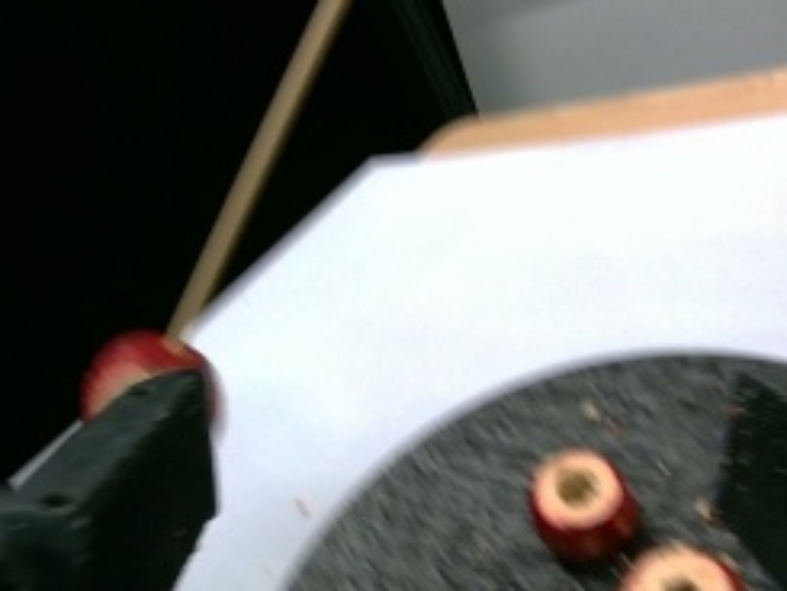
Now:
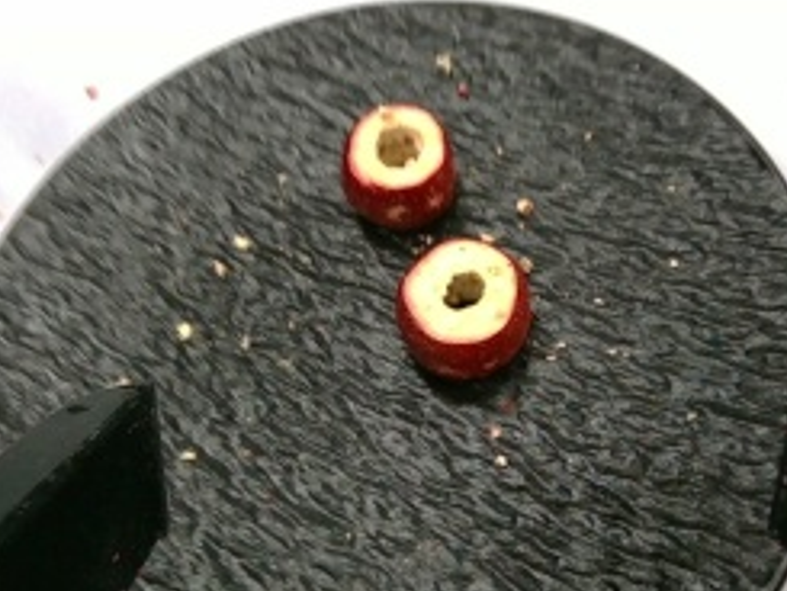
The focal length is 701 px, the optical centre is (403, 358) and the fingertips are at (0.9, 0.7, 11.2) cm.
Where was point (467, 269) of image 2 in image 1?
[673, 573]
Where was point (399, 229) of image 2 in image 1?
[600, 561]
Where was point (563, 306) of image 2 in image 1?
out of view
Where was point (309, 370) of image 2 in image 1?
out of view
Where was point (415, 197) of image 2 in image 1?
[607, 528]
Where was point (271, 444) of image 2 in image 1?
out of view
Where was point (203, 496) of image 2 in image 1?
out of view
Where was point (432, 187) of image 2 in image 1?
[618, 516]
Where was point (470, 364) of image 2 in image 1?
out of view
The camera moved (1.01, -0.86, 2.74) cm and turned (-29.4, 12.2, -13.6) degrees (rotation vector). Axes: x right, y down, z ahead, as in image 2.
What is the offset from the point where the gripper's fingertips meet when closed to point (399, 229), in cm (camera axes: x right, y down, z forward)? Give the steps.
Same point in image 1: (600, 561)
Lens distortion: small
With the camera's turn undone = (600, 561) rotated by (29.4, -12.2, 13.6) degrees = (434, 216)
Shift in x = 434 − 399 = 35 px
Pixels from centre = 434 − 403 = 31 px
Depth = (focal length × move right − pixels from centre × move ahead) / shift = (701 × 1.01 − 31 × 2.74) / 35 = (708.01 − 84.94) / 35 = 623.07 / 35 = 17.8 cm
Right of the camera = (x − centre x) × depth / focal length = (399 − 403) × 17.8 / 701 = -0.1 cm
Down from the camera = (y − centre y) × depth / focal length = (229 − 358) × 17.8 / 701 = -3.3 cm
Offset = (right, down, depth) − fingertips = (-0.1, -3.3, 17.8) − (0.9, 0.7, 11.2) = (-1.0, -4.0, 6.6) cm
Between the fingers? no
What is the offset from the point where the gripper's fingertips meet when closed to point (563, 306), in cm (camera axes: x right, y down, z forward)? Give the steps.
Same point in image 1: out of view, so can't triangulate
Estimated depth ≈ 16.8 cm
Right of the camera = (x − centre x) × depth / focal length = (563 − 403) × 16.8 / 701 = 3.8 cm
Down from the camera = (y − centre y) × depth / focal length = (306 − 358) × 16.8 / 701 = -1.2 cm
Offset = (right, down, depth) − fingertips = (3.8, -1.2, 16.8) − (0.9, 0.7, 11.2) = (2.9, -1.9, 5.6) cm
Between the fingers? no
